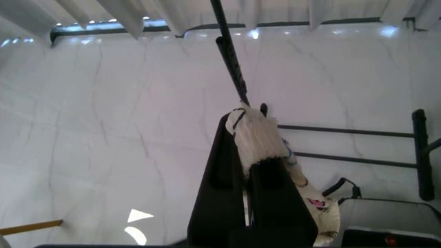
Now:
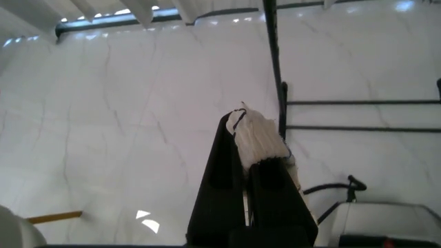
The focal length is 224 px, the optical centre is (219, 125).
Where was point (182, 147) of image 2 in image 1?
[162, 162]
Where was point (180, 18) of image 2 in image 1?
[170, 30]
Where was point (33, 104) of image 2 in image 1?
[25, 107]
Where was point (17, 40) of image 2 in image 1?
[14, 41]
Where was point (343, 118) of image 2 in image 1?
[318, 145]
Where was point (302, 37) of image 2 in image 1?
[286, 57]
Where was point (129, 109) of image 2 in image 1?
[114, 119]
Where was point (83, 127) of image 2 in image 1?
[70, 135]
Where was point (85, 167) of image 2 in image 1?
[69, 175]
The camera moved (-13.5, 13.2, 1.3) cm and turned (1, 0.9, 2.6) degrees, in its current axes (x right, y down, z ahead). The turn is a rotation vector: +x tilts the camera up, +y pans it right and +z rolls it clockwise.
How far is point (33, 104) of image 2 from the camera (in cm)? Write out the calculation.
Match in image 1: (25, 107)
Lens distortion: small
With the camera's turn undone = (25, 107) rotated by (-1, -0.9, -2.6) degrees = (18, 120)
Shift in y = 120 − 104 = 16 px
Pixels from centre = 120 − 125 = -5 px
Depth = (focal length × move down − pixels from centre × move ahead) / shift = (224 × 13.2 − (-5) × 1.3) / 16 = (2956.8 − (-6.5)) / 16 = 2963.3 / 16 = 185.2 cm
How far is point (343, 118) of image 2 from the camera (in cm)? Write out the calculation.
Match in image 1: (318, 145)
Lens distortion: small
With the camera's turn undone = (318, 145) rotated by (-1, -0.9, -2.6) degrees = (315, 144)
Shift in x = 315 − 343 = -28 px
Pixels from centre = 315 − 219 = 96 px
Depth = (focal length × move right − pixels from centre × move ahead) / shift = (224 × (-13.5) − 96 × 1.3) / (-28) = (-3024 − 124.8) / (-28) = -3148.8 / (-28) = 112.5 cm
